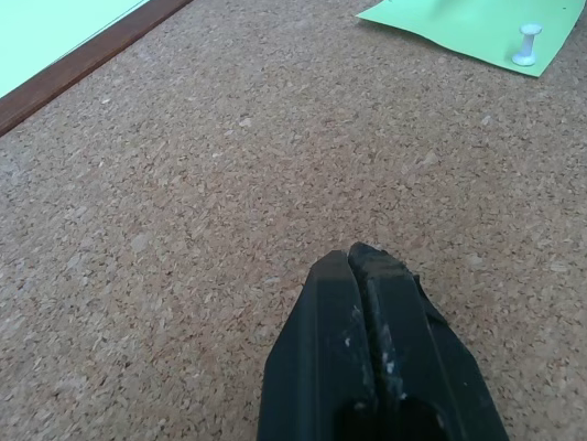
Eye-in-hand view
**How far does the camera sit from the spot at pixel (572, 71) (inches)?**
5.6

**Is the spot at pixel (117, 162) in front of the spot at pixel (403, 292), as seen from the camera?**
No.

**Estimate how far from the lens the spot at pixel (24, 204) is. Use inches.**
5.4

**Is the spot at pixel (413, 121) less than 10 in away from where the picture was taken?**
Yes.

**What's the camera depth reading for the spot at pixel (547, 205) (inches)?**
4.3

**camera to the spot at pixel (430, 41) distance pls
Use inches.**
6.5

**So how far is the spot at pixel (547, 205) from the spot at pixel (403, 292) (inches)?**
2.4

